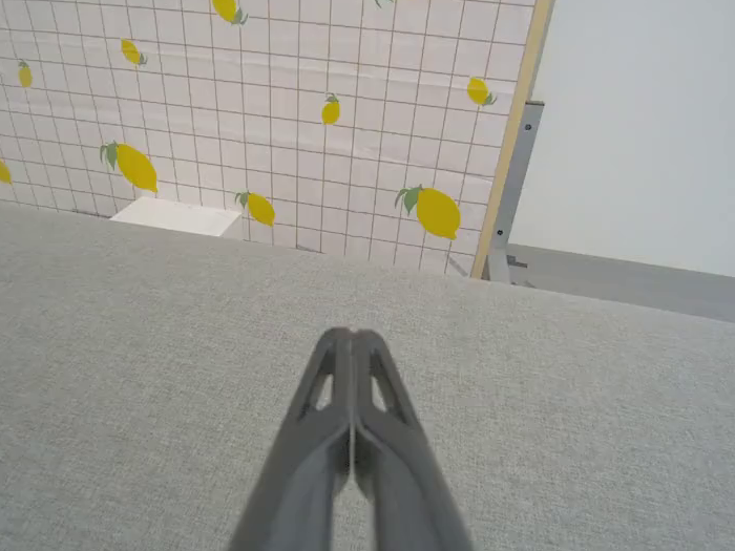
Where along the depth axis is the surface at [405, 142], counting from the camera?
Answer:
Around 87.5 cm.
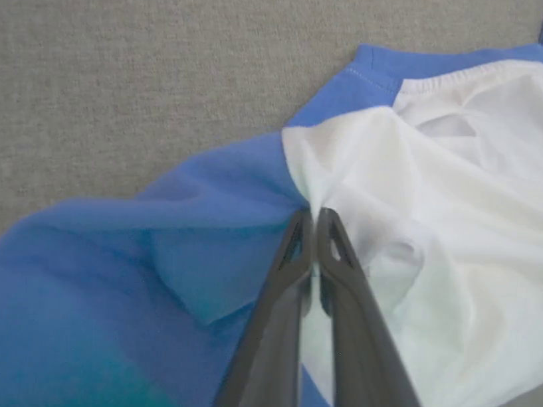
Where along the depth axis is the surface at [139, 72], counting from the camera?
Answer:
Around 15.4 cm.
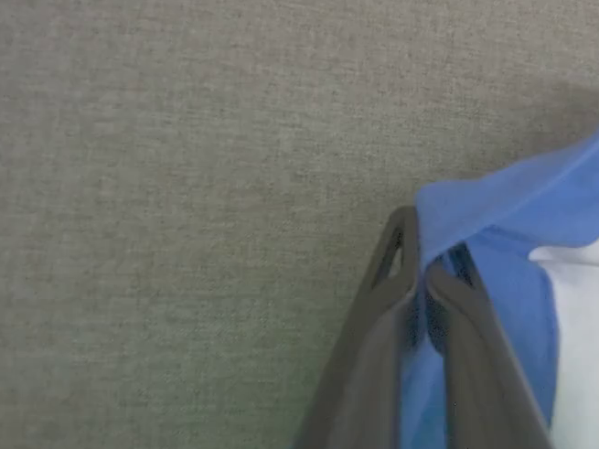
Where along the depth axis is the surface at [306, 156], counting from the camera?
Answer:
Around 14.1 cm.
